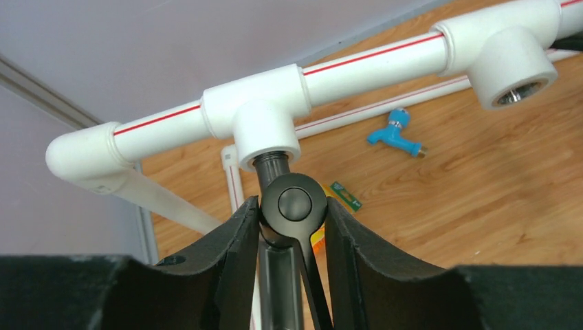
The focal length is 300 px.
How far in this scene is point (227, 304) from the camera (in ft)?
0.227

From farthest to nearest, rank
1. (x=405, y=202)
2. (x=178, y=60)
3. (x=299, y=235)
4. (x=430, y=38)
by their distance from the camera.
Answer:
(x=178, y=60), (x=405, y=202), (x=430, y=38), (x=299, y=235)

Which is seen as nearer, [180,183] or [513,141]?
[513,141]

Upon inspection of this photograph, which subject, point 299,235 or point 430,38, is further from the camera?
point 430,38

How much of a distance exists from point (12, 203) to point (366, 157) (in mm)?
552

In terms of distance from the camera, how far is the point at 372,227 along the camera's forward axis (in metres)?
0.519

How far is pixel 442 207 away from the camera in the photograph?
51.2 centimetres

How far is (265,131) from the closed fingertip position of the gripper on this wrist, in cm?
4.4

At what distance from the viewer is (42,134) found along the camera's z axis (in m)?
0.497

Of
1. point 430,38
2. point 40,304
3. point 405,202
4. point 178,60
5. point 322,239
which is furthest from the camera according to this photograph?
point 178,60

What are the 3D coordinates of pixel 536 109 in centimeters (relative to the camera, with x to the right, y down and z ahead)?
(44.7, -10.9, 54.8)

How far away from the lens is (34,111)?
1.643 ft

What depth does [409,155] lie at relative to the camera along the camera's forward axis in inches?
21.93

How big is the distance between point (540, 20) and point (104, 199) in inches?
26.63

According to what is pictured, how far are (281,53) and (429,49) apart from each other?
1.774 feet

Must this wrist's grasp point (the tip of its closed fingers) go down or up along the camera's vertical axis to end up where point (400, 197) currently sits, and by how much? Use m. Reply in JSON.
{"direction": "down", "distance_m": 0.036}

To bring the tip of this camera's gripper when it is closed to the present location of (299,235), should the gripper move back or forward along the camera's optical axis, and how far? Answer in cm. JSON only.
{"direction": "back", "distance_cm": 2.1}

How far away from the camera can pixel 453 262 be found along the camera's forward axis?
0.477m

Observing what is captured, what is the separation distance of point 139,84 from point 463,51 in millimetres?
603

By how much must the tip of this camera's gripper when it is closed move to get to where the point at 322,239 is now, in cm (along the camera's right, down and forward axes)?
(4.3, 9.8, 33.1)

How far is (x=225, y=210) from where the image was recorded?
1.898ft

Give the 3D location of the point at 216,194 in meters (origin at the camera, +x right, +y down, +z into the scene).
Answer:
(-0.160, 0.054, 0.594)

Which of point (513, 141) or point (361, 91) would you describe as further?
point (513, 141)

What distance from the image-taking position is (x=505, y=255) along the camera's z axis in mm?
467

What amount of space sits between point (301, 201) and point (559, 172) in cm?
57.9

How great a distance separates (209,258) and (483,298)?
0.200 feet

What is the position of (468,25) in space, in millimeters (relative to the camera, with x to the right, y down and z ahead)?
(96, -80, 165)
